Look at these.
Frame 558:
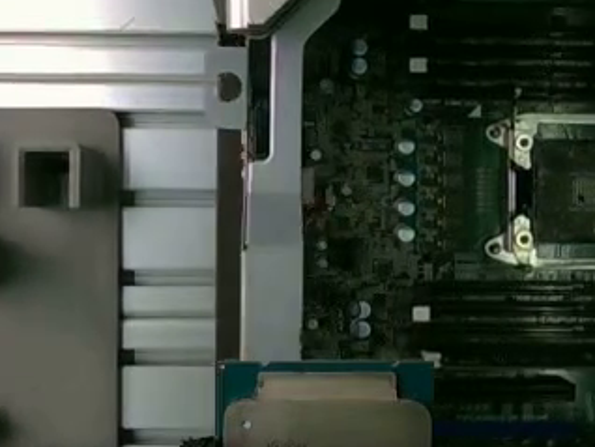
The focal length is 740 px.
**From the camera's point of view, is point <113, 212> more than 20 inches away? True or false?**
false

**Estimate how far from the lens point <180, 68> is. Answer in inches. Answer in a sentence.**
The depth at point <180, 68> is 14.6 inches.

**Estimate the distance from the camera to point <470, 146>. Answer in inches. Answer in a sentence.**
The depth at point <470, 146> is 14.1 inches.

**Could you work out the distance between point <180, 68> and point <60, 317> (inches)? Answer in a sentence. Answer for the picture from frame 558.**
Between point <180, 68> and point <60, 317>, the distance is 5.4 inches.

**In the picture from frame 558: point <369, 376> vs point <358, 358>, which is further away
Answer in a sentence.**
Checking point <369, 376> against point <358, 358>, the farther from the camera turns out to be point <358, 358>.

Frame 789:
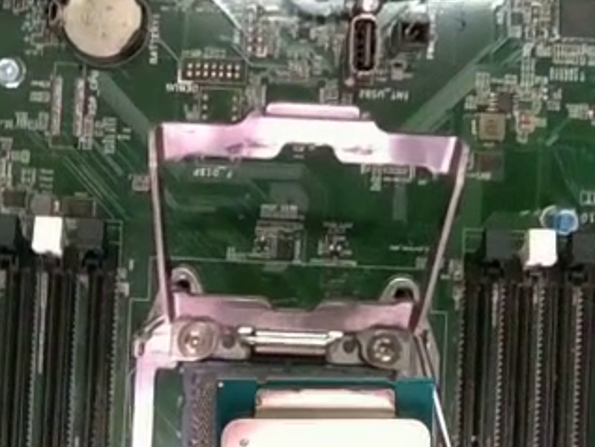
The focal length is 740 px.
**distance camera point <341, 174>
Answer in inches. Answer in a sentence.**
From where the picture was taken, point <341, 174> is about 7.5 inches away.

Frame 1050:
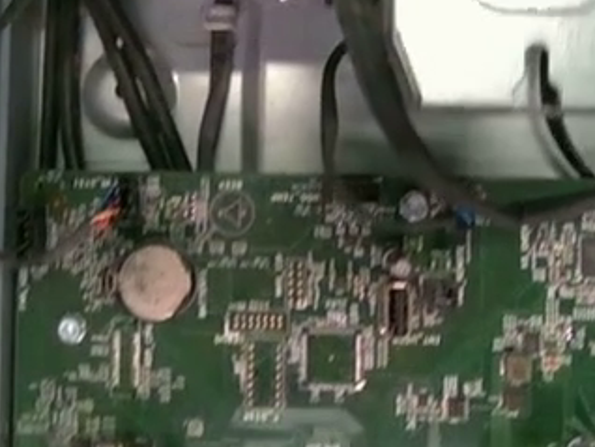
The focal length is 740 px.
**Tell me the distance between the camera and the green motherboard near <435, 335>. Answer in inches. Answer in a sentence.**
The green motherboard near <435, 335> appears at a camera distance of 8.2 inches.

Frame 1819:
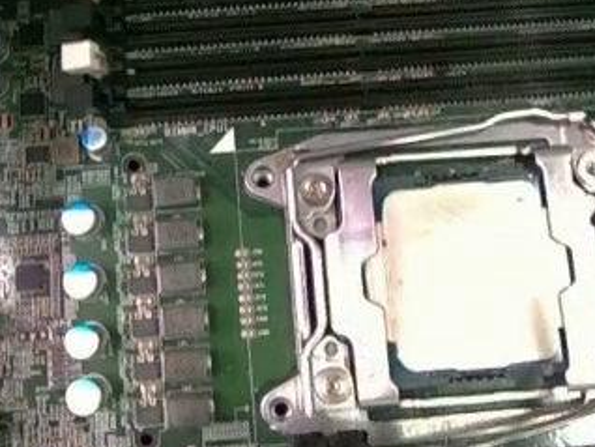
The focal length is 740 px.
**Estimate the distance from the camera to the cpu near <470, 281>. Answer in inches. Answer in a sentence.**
The depth of the cpu near <470, 281> is 7.1 inches.

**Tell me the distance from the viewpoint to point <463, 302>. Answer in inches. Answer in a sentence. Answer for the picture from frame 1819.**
Looking through the camera, point <463, 302> is about 7.0 inches away.

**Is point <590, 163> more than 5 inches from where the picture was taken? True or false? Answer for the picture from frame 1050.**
true

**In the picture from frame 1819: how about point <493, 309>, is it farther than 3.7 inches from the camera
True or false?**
true

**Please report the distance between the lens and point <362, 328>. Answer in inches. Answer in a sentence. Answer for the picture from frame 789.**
Seen from the camera, point <362, 328> lies at a depth of 7.3 inches.

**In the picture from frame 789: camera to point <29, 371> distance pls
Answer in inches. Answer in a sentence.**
The photo places point <29, 371> at a depth of 7.3 inches.

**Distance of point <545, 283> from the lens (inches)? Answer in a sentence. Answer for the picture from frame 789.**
The distance from the camera to point <545, 283> is 7.3 inches.

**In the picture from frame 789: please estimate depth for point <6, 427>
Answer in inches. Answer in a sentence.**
The camera's distance to point <6, 427> comes out to 7.3 inches.

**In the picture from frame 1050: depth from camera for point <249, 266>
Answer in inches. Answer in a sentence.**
Measured from the camera, point <249, 266> is 8.2 inches away.

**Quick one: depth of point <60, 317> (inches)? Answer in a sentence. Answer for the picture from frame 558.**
The distance between the lens and point <60, 317> is 14.4 inches.

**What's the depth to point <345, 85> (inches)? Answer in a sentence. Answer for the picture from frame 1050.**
From where the picture was taken, point <345, 85> is about 8.7 inches away.

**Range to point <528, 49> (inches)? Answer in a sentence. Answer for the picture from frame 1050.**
Point <528, 49> is at a depth of 4.9 inches.

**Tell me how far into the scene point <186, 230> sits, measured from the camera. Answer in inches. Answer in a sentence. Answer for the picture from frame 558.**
From where the picture was taken, point <186, 230> is about 14.7 inches away.

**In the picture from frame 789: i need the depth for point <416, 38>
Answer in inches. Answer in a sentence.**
The estimated depth of point <416, 38> from the camera is 7.3 inches.

